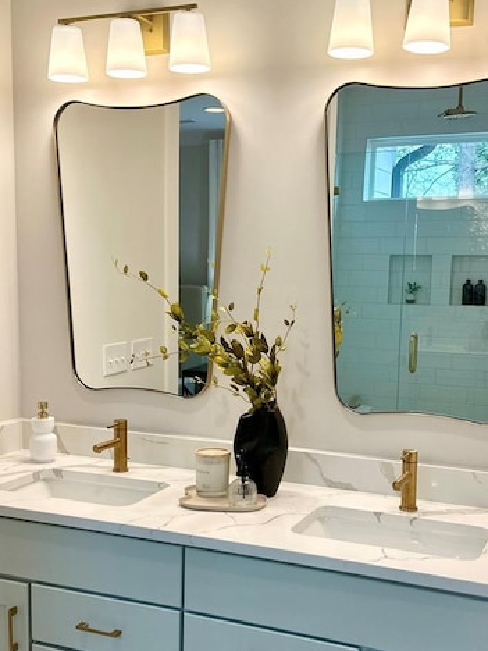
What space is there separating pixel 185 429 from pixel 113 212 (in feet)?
2.24

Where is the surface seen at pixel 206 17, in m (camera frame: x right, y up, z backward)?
(-0.10, 0.85, -2.34)

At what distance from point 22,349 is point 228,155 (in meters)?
0.93

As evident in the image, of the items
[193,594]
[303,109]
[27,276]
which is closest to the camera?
[193,594]

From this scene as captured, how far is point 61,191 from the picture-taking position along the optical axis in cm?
255

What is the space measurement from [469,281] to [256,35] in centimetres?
89

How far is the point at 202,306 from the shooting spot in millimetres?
2363

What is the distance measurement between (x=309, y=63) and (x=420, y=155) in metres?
0.41

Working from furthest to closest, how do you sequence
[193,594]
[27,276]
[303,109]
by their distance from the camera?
[27,276], [303,109], [193,594]

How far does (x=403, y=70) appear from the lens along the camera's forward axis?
6.88ft

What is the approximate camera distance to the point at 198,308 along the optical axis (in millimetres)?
2367

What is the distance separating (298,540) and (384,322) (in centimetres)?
64

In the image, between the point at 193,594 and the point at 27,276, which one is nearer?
the point at 193,594

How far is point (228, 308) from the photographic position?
91.9 inches

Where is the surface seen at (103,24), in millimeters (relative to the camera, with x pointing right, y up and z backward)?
(-409, 876, -2462)

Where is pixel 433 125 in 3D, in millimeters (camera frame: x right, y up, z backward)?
(471, 494, -2057)

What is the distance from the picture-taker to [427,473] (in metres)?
2.10

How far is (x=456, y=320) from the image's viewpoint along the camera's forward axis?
2052 millimetres

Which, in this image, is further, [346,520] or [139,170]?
[139,170]

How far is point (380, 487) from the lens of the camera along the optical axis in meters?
2.15

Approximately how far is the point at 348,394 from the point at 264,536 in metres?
0.53

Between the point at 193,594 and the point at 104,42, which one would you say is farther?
the point at 104,42

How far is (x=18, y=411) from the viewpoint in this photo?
267 cm
